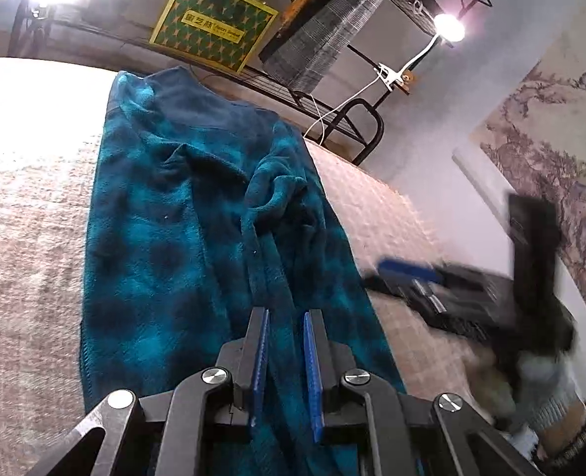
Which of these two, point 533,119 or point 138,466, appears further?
point 533,119

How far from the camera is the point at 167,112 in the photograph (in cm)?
37.4

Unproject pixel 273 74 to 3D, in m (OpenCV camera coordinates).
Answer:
(-0.063, -0.541, 0.891)

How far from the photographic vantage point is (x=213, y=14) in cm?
71.0

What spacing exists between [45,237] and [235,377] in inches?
9.03

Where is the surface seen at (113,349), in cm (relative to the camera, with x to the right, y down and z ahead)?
(-11.2, 7.0, 15.6)

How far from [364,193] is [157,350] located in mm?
603

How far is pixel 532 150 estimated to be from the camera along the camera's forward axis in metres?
0.95

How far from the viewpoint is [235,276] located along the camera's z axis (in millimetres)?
259

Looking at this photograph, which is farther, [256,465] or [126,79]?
[126,79]

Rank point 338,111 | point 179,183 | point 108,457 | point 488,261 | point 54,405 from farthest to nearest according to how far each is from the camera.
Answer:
point 338,111
point 488,261
point 179,183
point 54,405
point 108,457

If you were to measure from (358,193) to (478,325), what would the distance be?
0.52m

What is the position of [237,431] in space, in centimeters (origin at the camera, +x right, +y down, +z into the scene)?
(-1.4, 5.0, 6.5)

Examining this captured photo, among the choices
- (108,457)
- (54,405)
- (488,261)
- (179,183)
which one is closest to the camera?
(108,457)

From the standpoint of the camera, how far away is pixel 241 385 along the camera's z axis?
76mm

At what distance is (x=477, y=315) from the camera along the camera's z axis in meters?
0.18

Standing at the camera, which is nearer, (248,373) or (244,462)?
(248,373)

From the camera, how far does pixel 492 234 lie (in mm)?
1095

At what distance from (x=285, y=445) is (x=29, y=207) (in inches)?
11.72

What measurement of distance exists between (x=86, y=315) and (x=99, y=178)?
13.3 cm

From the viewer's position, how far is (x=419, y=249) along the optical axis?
0.71 m

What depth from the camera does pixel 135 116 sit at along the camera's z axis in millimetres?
302

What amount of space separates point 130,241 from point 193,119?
0.854ft
